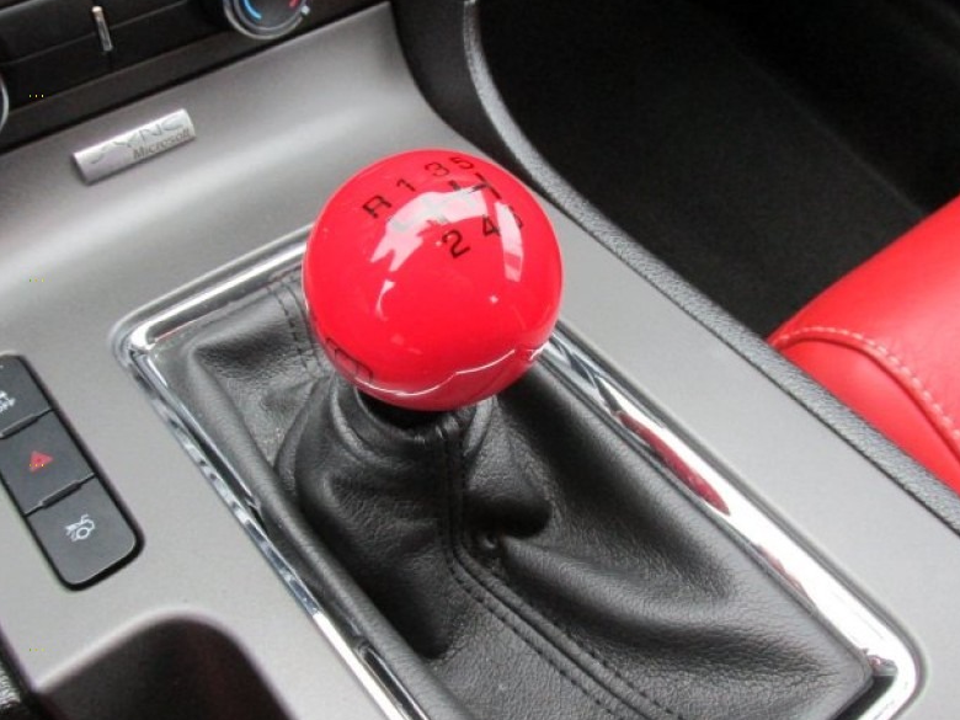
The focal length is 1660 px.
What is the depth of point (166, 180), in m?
0.537
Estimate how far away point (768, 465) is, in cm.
47.5
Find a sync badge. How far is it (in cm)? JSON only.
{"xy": [134, 147], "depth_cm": 53.1}
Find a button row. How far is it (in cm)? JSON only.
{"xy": [95, 26], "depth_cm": 50.3}
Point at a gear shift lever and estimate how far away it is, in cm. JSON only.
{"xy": [432, 278], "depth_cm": 37.3}
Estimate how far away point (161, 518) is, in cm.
46.2
